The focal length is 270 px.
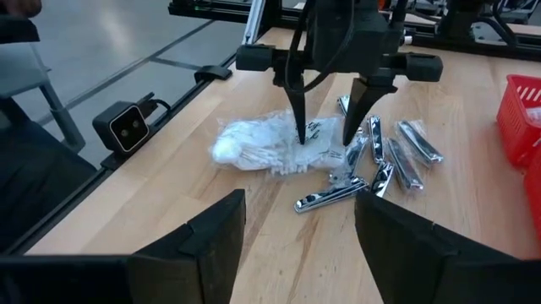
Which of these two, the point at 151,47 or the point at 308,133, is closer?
the point at 308,133

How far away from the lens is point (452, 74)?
1.446ft

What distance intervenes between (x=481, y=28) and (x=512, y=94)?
0.829 ft

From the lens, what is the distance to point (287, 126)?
323mm

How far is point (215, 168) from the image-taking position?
30.7 centimetres

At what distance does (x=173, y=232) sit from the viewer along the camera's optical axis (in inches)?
2.74

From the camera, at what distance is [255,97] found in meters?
0.407

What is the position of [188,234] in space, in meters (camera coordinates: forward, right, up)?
(0.068, -0.022, -0.020)

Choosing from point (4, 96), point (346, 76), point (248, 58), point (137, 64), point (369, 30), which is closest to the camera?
point (369, 30)

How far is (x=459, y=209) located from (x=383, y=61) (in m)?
0.158

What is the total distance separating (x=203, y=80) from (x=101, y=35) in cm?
284.0

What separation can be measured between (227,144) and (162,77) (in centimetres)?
200.4

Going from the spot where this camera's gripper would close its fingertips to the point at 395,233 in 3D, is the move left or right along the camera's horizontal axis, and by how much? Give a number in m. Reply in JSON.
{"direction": "right", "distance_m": 0.022}

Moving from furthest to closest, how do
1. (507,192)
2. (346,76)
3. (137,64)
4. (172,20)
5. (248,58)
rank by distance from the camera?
(172,20), (137,64), (346,76), (507,192), (248,58)

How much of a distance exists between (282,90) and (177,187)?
0.217 m

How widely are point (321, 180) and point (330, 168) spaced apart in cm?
1.9

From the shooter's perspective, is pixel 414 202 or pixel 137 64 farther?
pixel 137 64

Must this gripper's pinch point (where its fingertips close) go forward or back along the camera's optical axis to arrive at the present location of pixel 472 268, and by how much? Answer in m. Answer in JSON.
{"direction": "back", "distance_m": 0.060}

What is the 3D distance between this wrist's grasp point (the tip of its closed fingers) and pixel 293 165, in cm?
18.9

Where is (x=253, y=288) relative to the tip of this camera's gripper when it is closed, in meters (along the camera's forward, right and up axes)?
(0.101, -0.027, -0.086)

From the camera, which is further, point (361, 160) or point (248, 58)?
point (361, 160)

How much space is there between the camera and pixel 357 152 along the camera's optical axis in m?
0.312

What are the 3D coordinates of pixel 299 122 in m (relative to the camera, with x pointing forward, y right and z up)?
(0.282, 0.026, 0.031)

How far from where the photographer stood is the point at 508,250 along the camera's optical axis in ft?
0.736

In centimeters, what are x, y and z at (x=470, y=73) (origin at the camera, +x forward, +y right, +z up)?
(44.3, 32.1, 13.1)

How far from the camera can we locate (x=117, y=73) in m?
2.075

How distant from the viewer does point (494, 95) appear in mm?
395
